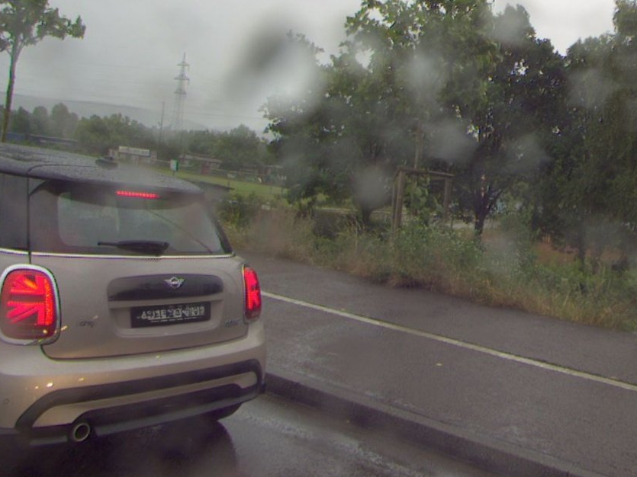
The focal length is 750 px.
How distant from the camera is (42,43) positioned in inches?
759

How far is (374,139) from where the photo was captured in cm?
5207

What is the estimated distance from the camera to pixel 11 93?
18.6 metres

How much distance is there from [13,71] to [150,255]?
16.4 metres

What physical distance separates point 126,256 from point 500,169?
3889cm

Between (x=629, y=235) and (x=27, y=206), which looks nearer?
(x=27, y=206)

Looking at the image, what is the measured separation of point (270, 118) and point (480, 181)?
43.8ft

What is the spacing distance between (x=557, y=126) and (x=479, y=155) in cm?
530

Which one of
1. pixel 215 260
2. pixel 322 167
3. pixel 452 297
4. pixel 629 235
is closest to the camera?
pixel 215 260

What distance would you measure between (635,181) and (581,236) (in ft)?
22.0

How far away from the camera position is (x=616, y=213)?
3306 centimetres

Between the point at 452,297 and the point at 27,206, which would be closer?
the point at 27,206

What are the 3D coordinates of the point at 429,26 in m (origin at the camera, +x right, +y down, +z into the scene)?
(1.52, -2.83, 10.19)

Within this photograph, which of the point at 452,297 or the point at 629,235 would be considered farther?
the point at 629,235

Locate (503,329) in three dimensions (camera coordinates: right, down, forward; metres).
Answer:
(1.85, 0.89, 7.42)

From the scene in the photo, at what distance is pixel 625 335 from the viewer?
7.69m

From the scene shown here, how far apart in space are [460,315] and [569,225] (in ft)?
123

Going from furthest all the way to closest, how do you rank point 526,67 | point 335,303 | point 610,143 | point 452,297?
point 526,67
point 610,143
point 452,297
point 335,303

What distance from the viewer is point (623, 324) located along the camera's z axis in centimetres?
817

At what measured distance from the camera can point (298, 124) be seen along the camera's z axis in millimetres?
43929

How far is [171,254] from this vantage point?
3866mm

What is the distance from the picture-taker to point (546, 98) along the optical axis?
39398 mm

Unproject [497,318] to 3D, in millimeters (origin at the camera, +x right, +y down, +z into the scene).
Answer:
(1943, 850, 8028)
